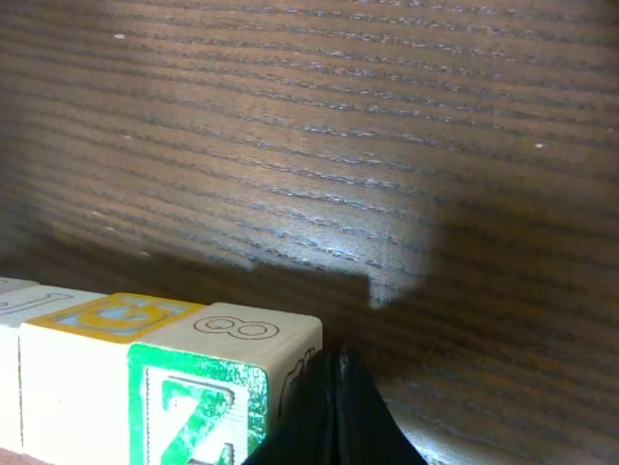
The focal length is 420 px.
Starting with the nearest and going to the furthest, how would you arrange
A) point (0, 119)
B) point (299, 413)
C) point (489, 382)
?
point (299, 413)
point (489, 382)
point (0, 119)

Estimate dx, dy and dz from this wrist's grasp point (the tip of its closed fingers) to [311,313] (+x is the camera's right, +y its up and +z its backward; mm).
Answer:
(-3, 15, -5)

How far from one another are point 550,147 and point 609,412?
2.10 inches

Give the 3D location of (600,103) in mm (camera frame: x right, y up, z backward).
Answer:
(55, 24, -76)

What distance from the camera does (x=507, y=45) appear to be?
80 mm

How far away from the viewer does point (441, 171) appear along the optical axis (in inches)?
3.42

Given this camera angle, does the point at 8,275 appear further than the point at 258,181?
Yes

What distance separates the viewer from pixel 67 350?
89mm

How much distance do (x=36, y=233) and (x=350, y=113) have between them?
0.334 feet

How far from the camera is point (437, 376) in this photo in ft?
0.297

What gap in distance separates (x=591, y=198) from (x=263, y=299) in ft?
0.242

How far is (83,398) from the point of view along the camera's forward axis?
0.290ft

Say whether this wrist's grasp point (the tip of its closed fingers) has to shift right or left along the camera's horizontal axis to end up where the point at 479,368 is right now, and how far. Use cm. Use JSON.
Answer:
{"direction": "right", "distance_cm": 3.3}

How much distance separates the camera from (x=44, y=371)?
0.091 meters

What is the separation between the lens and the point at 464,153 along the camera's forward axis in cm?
8.5

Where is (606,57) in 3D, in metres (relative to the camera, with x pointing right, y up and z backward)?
(0.055, 0.032, -0.075)

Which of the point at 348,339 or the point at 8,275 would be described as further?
the point at 8,275

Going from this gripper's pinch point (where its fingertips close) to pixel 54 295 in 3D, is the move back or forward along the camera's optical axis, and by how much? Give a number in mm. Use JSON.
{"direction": "forward", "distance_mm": 21}

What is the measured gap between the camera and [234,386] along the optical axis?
7.7 cm

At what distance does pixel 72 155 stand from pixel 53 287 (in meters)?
0.038

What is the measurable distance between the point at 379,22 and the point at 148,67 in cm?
6.1

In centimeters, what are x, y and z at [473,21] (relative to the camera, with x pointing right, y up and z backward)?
(3.3, 4.2, -8.2)

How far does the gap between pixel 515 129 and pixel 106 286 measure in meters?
0.112

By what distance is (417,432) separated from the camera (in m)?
0.093

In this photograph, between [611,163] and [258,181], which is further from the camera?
[258,181]

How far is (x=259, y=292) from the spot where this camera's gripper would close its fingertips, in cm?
2.7

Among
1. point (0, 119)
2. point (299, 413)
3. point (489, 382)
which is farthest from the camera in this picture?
point (0, 119)
